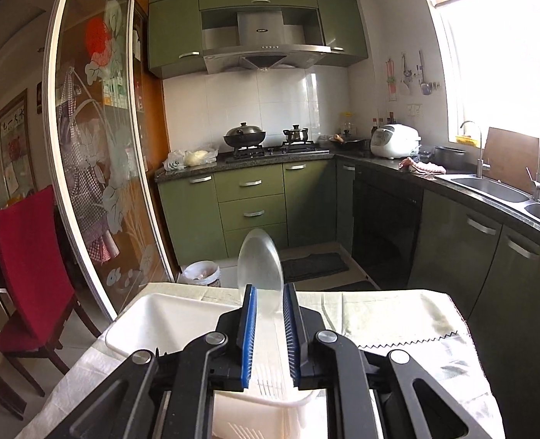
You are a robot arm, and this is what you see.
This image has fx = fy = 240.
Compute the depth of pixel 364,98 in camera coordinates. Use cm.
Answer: 181.6 cm
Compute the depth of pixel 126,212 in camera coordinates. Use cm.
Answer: 104.9 cm
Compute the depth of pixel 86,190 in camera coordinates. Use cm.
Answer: 69.7 cm
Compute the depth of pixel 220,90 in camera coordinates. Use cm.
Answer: 183.3 cm
